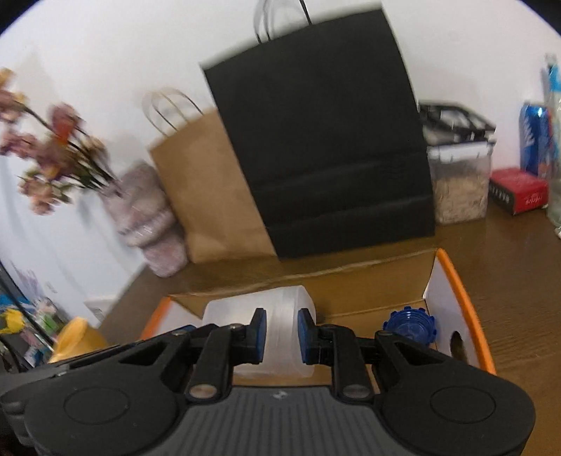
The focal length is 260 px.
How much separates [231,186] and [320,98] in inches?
8.01

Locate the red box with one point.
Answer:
(519, 191)

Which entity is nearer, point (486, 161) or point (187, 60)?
point (486, 161)

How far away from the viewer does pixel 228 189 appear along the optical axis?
0.415m

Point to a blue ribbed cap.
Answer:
[409, 328]

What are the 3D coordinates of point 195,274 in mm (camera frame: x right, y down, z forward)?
(-168, 41, 496)

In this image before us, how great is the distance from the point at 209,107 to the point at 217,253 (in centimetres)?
27.7

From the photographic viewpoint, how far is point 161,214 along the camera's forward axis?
0.483 m

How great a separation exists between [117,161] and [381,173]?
56.2 centimetres

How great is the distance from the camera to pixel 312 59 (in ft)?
0.794

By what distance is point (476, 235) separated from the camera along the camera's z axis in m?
0.295

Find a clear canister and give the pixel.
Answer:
[459, 182]

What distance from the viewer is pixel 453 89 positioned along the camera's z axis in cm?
28.9

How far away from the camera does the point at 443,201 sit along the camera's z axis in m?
0.318

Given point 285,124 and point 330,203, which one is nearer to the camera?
point 285,124

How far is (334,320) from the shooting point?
28.6 cm

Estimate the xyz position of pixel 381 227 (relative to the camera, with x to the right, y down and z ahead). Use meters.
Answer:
(0.143, -0.037, 0.353)

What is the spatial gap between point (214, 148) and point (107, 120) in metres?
0.321

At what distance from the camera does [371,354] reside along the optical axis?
87 mm

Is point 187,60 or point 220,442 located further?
point 187,60
